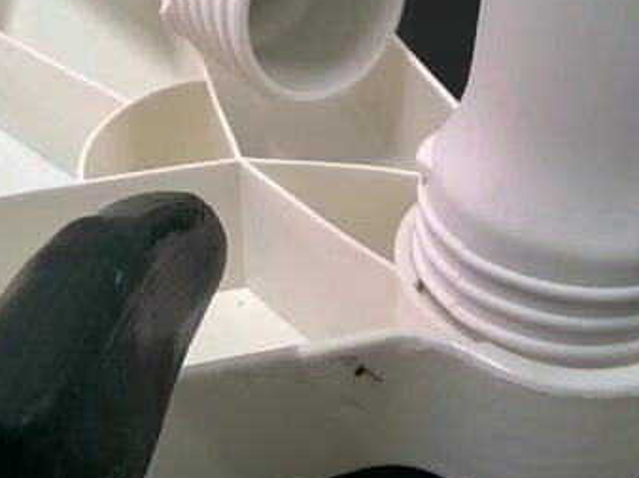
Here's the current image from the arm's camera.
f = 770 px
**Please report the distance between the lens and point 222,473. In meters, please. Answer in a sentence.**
Measured from the camera, point 222,473 is 0.125 meters away.

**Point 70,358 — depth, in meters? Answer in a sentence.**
Measured from the camera, point 70,358 is 0.064 meters away.

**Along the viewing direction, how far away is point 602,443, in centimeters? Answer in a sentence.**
The estimated depth of point 602,443 from the camera is 11.6 centimeters.

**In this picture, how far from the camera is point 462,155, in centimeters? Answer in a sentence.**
From the lens, point 462,155 is about 11.1 centimeters away.

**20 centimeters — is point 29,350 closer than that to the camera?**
yes

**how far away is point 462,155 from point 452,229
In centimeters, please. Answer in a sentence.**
Point 452,229 and point 462,155 sit about 1.1 centimeters from each other.

